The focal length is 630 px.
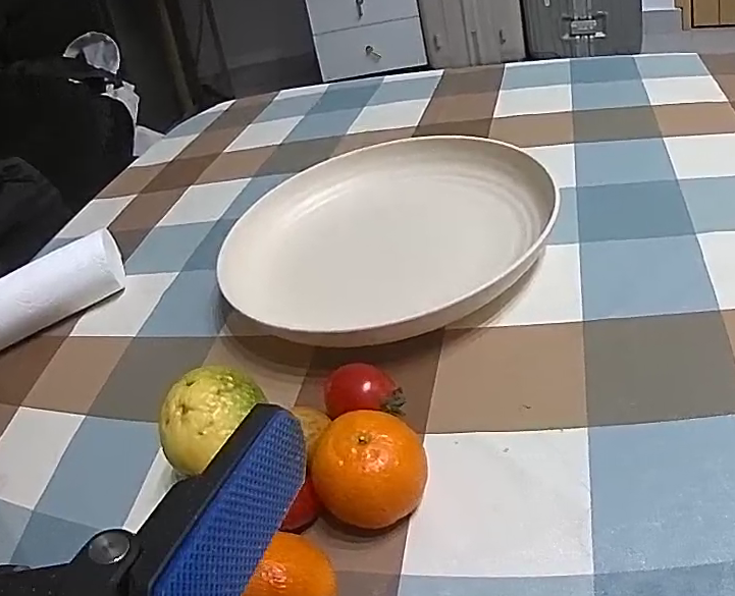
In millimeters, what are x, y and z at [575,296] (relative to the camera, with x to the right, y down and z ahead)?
(99, 0, 288)

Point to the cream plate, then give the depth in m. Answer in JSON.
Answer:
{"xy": [386, 239], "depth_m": 0.369}

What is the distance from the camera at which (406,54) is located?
1.779m

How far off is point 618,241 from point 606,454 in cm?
14.1

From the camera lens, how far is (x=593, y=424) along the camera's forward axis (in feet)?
0.748

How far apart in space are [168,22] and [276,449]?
7.631ft

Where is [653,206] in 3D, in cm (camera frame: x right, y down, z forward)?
(16.3, -5.2, 33.0)

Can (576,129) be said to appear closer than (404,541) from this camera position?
No

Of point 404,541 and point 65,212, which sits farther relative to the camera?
point 65,212

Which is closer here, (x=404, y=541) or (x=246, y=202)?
(x=404, y=541)

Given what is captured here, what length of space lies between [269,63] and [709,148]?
223.8 cm

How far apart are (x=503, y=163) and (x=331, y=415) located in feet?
0.669

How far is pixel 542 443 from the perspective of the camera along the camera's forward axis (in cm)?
22.9

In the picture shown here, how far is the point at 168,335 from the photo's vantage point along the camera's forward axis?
357 mm

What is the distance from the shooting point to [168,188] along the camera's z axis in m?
0.539

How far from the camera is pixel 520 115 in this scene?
1.571 feet

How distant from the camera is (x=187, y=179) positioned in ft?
1.793

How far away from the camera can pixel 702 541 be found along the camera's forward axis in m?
0.174
